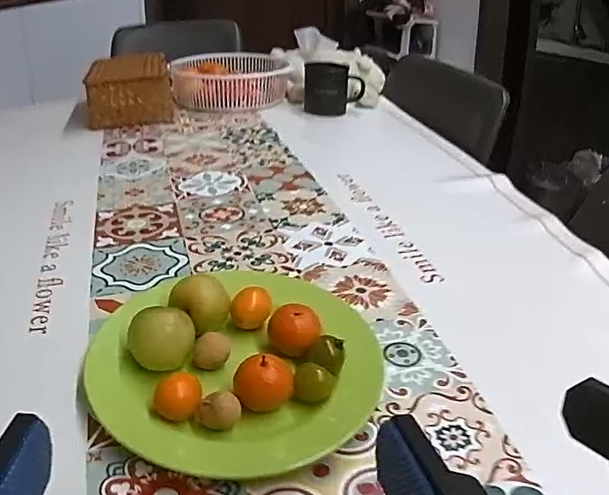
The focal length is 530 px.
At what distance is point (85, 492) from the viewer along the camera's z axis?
0.915 feet

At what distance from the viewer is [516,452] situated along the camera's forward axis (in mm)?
333

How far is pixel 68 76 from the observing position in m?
1.76

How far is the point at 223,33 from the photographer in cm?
137.3

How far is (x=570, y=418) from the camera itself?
13.1 cm

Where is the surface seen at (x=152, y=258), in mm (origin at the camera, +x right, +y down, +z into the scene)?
(-154, 11, 520)

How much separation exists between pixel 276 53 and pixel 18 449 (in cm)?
113.2

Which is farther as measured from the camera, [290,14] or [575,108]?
[290,14]

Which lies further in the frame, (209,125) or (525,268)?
(209,125)

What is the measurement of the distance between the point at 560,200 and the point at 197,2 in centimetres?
183.4

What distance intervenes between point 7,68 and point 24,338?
5.565 ft

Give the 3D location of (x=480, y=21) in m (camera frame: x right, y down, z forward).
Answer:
(0.710, -0.872, 1.849)

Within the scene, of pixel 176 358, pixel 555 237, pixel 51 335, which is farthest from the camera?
pixel 555 237

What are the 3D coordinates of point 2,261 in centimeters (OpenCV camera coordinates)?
(-32.2, 1.1, 50.0)

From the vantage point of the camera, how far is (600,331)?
45.9 cm

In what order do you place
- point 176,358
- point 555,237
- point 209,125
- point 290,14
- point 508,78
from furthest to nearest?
point 290,14, point 508,78, point 209,125, point 555,237, point 176,358

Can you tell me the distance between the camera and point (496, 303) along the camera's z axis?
1.603 feet

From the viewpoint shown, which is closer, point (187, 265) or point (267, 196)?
point (187, 265)

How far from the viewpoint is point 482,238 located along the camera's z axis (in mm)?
597

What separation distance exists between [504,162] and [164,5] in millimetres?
1631

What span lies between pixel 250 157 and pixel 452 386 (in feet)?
1.63

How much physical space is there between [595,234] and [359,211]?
31.2 cm

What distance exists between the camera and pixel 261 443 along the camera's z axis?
1.030ft
